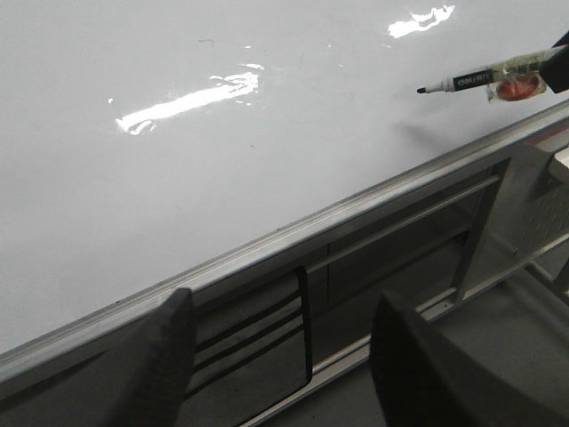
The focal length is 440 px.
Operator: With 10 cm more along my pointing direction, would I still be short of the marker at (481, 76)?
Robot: Yep.
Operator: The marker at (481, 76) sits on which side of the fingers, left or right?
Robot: right
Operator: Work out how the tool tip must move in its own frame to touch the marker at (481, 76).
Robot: 14.8 cm right, 4.0 cm up and 23.6 cm forward.
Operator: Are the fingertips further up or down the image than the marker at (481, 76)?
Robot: Down.
